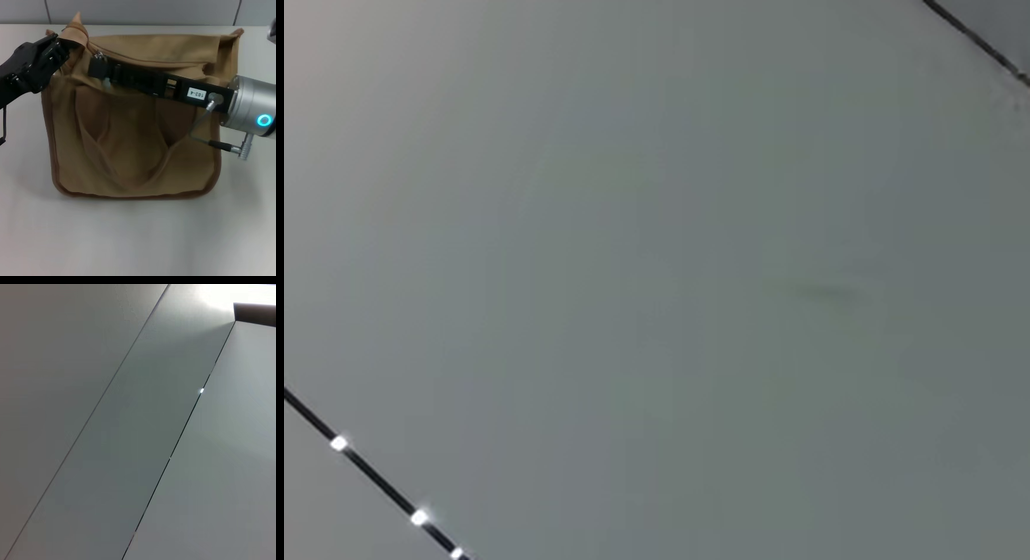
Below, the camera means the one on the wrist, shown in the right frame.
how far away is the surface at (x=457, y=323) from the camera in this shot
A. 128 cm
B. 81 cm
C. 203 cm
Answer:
B
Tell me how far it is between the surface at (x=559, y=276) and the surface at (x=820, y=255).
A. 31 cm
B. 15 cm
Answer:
B
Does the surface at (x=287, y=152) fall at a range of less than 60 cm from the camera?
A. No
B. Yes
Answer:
A
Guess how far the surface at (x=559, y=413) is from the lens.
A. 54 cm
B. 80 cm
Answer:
B
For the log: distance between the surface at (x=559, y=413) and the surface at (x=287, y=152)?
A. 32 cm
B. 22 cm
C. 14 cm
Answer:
B
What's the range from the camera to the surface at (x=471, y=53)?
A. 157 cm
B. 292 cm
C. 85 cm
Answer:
C
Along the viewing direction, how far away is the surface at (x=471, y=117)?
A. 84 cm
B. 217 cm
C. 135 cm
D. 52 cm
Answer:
A
